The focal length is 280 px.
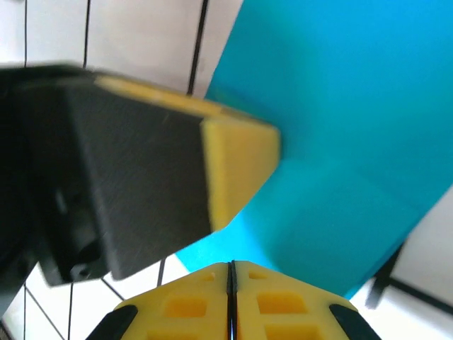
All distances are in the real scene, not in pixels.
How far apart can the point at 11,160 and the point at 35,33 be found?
215mm

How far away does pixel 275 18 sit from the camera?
0.10 metres

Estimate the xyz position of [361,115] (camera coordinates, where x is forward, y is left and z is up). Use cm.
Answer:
(9.0, -4.4, 1.9)

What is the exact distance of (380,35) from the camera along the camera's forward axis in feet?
0.28

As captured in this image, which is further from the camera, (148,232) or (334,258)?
(334,258)

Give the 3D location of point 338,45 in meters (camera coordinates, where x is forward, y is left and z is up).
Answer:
(0.092, -0.037, 0.043)

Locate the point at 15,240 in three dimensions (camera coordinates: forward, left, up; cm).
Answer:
(7.2, 5.5, -1.7)

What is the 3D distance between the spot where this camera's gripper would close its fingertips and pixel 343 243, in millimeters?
41

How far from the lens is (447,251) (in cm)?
8.1

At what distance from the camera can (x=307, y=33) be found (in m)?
0.10

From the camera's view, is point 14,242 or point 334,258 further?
point 334,258

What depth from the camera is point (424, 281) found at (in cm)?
8.5

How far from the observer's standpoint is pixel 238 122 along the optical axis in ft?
0.28

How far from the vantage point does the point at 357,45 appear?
0.292 feet

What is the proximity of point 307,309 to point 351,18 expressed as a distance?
8.7 cm

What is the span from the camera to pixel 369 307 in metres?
0.10

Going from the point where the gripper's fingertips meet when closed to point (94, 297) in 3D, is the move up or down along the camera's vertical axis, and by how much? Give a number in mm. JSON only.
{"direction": "down", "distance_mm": 61}

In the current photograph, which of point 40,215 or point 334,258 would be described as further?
point 334,258

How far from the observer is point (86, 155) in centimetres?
6.8

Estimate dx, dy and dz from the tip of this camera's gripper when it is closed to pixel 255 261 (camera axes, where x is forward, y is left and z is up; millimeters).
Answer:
(29, -11, -4)

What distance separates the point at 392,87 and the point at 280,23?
4.7 centimetres

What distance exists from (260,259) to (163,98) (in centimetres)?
7.7

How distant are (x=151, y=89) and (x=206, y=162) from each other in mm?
35

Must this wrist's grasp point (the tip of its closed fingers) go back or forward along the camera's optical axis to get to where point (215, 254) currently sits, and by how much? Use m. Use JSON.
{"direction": "forward", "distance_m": 0.042}
